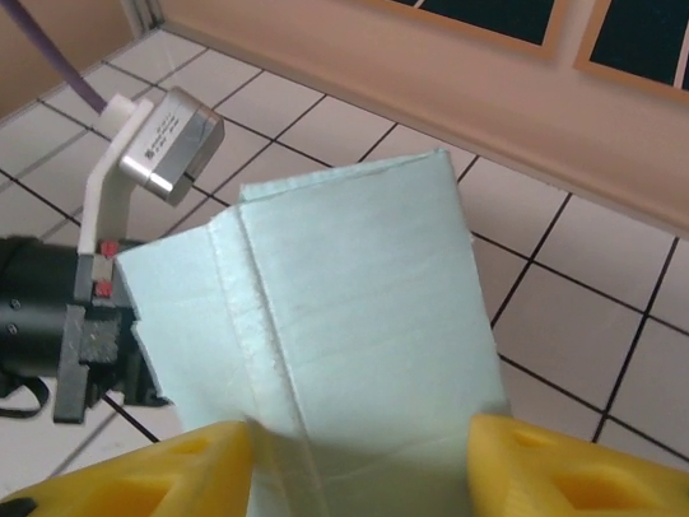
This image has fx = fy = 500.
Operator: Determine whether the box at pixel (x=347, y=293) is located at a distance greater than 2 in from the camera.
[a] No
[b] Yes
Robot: [b] Yes
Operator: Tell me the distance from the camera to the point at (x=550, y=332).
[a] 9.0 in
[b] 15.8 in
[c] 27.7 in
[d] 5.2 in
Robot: [b] 15.8 in
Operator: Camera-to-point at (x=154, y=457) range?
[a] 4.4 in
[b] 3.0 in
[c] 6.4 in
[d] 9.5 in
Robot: [b] 3.0 in
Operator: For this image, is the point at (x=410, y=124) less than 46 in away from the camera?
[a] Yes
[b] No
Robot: [a] Yes
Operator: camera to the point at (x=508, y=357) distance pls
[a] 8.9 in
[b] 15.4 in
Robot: [b] 15.4 in
